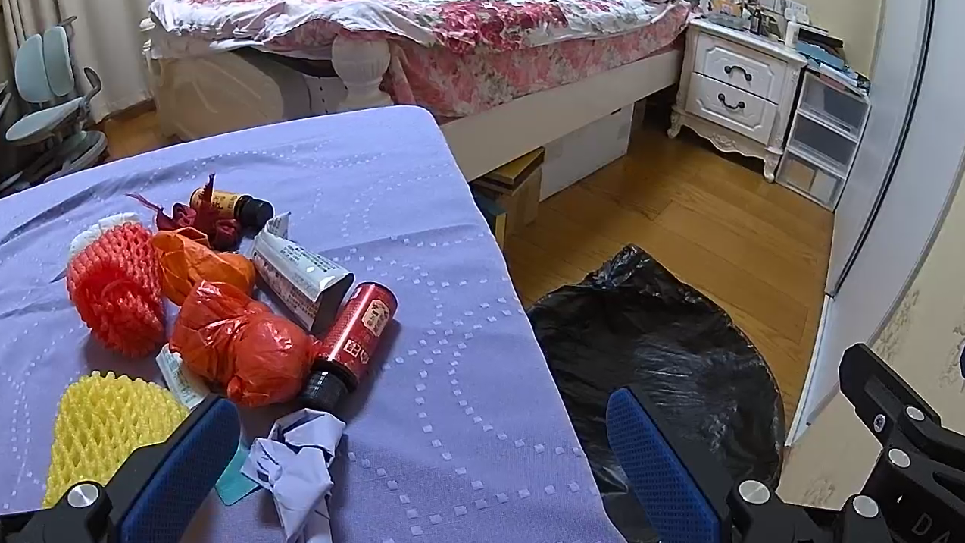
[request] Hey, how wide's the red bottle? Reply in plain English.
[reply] The estimated width of the red bottle is 23mm.
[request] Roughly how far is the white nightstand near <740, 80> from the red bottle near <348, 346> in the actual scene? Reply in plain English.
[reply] The actual distance between the white nightstand near <740, 80> and the red bottle near <348, 346> is close to 1957mm.
